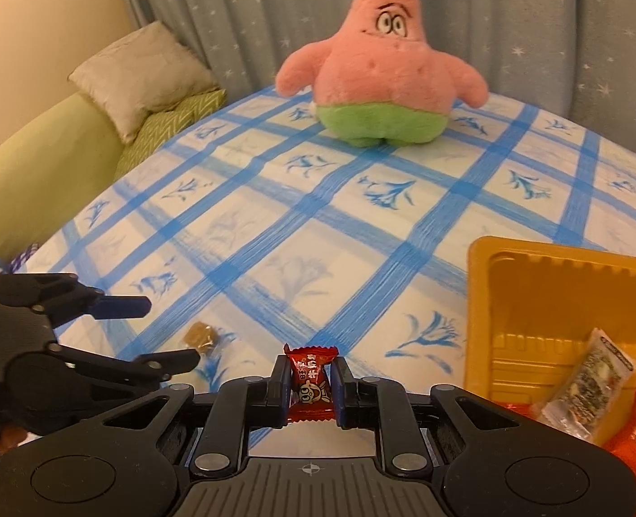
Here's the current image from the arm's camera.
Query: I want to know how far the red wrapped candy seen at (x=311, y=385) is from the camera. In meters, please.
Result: 0.129 meters
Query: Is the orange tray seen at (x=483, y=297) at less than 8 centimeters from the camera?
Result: no
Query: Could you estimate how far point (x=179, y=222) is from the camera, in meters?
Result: 0.366 meters
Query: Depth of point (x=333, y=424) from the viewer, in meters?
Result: 0.193 meters
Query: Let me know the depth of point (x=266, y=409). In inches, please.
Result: 3.3 inches
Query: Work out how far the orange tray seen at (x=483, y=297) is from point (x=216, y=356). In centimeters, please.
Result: 18.9 centimeters
